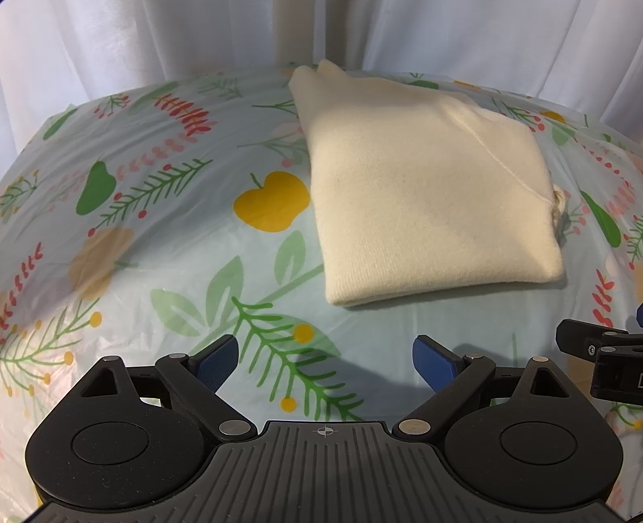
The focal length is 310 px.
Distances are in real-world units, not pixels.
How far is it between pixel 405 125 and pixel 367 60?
257mm

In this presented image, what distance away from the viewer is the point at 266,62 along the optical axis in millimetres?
381

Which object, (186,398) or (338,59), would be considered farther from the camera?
(338,59)

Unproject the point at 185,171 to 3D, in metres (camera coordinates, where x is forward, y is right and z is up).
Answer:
(0.270, -0.133, 0.088)

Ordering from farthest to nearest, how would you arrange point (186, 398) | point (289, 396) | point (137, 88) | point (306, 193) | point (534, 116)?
1. point (137, 88)
2. point (534, 116)
3. point (306, 193)
4. point (289, 396)
5. point (186, 398)

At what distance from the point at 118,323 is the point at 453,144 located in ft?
0.99

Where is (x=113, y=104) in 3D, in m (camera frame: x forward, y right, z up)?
(0.340, -0.318, 0.240)

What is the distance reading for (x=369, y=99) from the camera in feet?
0.86

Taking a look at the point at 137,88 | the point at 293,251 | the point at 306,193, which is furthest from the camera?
the point at 137,88

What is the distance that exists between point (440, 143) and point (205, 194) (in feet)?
0.67

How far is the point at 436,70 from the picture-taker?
409 millimetres

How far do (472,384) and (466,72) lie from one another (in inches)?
20.57

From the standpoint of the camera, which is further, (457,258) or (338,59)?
(338,59)

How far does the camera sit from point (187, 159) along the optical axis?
0.28 meters

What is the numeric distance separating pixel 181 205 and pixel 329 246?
14.4 cm

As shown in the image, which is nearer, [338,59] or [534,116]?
[534,116]

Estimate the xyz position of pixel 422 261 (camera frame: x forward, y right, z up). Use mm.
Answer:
(183, 62, 0)

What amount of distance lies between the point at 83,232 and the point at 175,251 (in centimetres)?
12.4

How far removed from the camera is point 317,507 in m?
0.04

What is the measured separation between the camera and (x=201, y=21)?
1.000 ft

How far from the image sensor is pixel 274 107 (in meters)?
0.32

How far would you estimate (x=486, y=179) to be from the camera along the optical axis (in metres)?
0.21

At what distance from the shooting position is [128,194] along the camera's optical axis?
0.26 meters
